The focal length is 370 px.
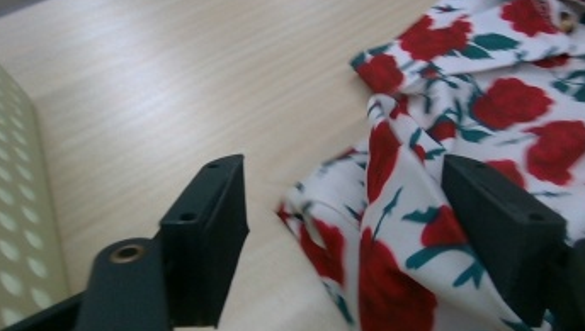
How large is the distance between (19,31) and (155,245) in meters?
0.37

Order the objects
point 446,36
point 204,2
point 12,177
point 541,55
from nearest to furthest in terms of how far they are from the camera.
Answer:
point 12,177
point 541,55
point 446,36
point 204,2

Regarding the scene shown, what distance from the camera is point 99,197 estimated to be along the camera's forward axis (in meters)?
0.20

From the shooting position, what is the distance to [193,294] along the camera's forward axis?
7.5 cm

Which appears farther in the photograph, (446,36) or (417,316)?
(446,36)

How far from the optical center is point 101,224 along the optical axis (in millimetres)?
188

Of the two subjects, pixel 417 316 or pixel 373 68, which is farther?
pixel 373 68

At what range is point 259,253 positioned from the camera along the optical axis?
0.16 metres

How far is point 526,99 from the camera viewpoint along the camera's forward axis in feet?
0.60

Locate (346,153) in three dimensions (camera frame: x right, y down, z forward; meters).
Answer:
(0.027, -0.006, 0.184)

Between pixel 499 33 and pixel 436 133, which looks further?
pixel 499 33

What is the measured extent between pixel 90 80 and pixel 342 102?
0.18 meters

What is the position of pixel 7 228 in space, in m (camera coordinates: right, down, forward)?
(-0.109, 0.024, 0.147)

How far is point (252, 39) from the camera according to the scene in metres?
0.26

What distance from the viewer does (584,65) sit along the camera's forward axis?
190 millimetres

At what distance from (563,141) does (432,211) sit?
0.388 ft

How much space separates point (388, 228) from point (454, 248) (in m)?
0.02

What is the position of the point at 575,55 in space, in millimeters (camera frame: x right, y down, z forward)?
(157, -61, 193)

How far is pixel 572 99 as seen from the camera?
0.18m

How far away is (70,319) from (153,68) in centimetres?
22.8

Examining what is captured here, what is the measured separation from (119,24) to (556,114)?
323 mm

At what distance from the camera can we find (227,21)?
11.25 inches

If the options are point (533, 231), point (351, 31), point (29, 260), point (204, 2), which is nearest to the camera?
point (533, 231)
